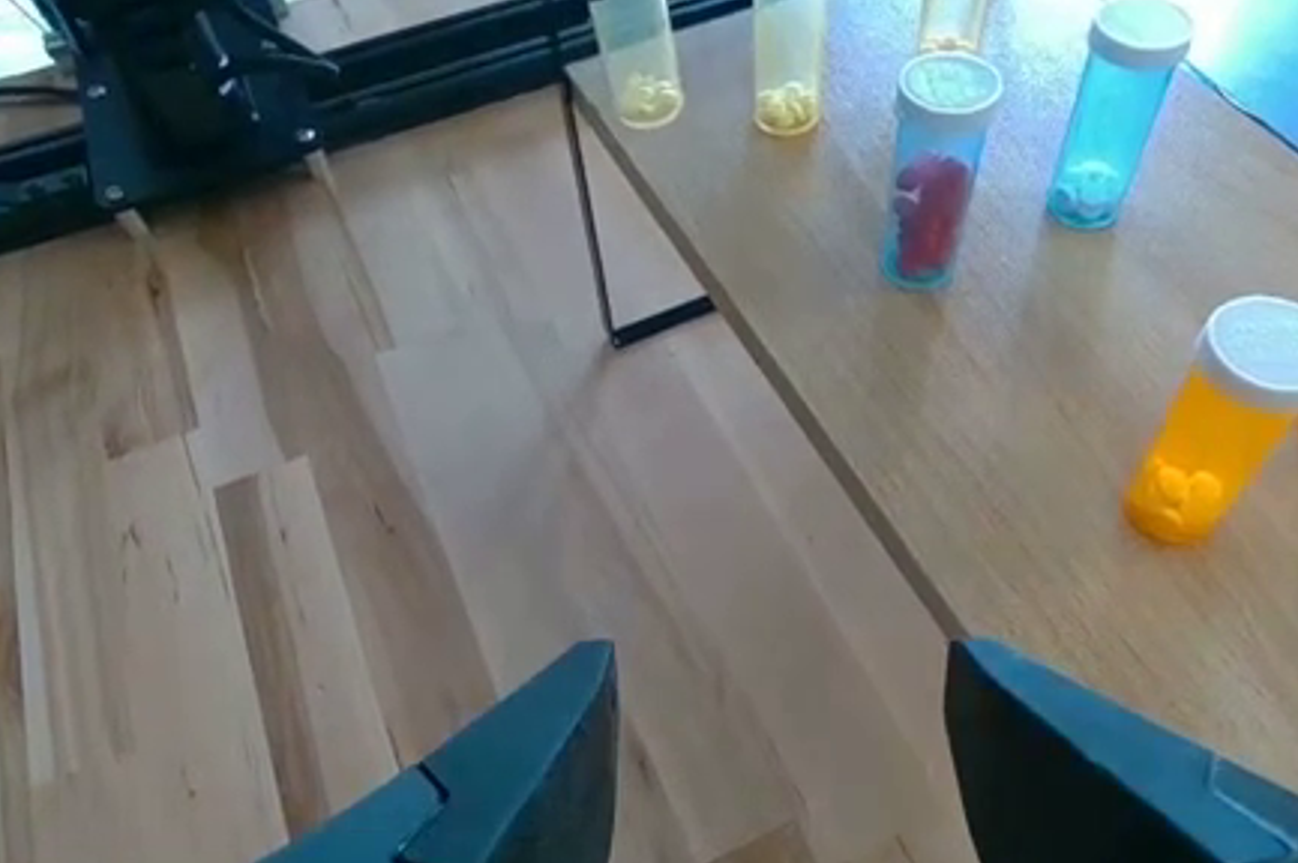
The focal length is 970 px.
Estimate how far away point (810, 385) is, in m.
0.271
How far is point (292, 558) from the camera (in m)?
0.416
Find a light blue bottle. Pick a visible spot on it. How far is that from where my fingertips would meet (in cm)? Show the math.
Where the fingertips would meet: at (798, 678), depth ≈ 10.9 cm
Light blue bottle: at (1143, 28), depth ≈ 25.5 cm
Ahead = object depth - fingertip depth = 25.5 - 10.9 = 14.6 cm
Right of the fingertips ≈ 10.6 cm
Down from the fingertips ≈ -14.7 cm
Total distance = √(ahead² + right² + down²) = √(14.6² + 10.6² + (-14.7)²) = 23.3 cm
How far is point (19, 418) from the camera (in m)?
0.466
